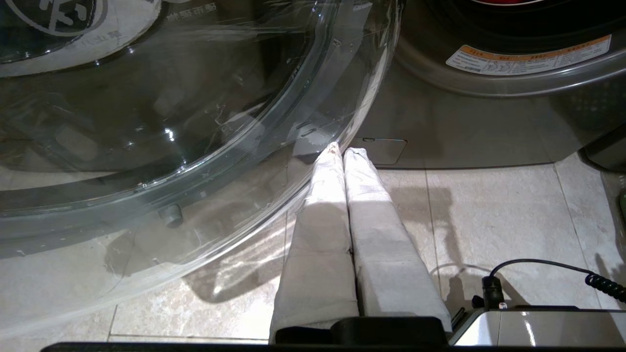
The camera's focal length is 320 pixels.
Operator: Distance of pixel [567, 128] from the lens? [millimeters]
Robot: 646
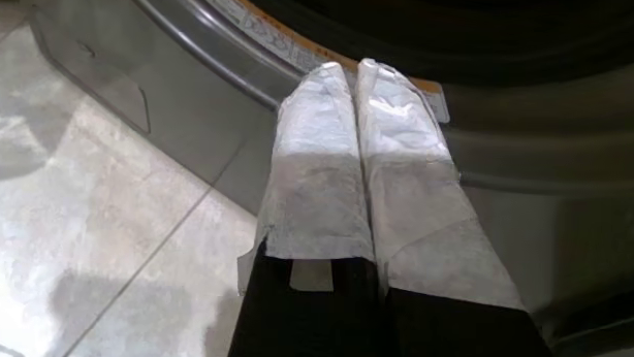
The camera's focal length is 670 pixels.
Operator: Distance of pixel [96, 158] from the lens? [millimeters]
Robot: 803
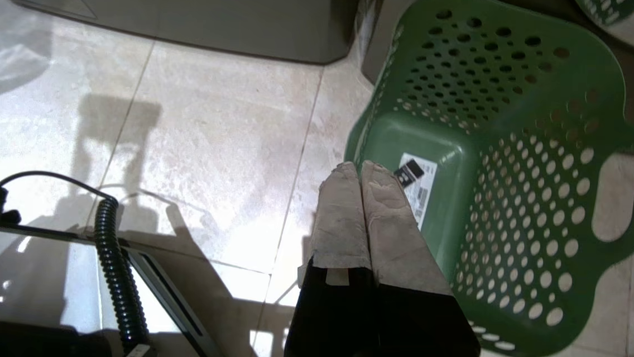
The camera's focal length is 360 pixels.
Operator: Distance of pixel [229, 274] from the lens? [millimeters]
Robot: 630
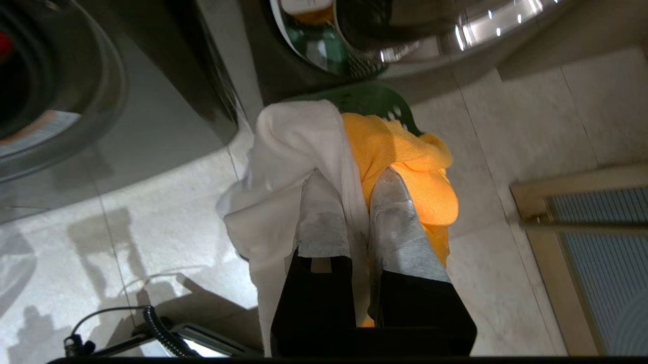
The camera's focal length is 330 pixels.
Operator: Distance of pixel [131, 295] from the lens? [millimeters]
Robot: 781
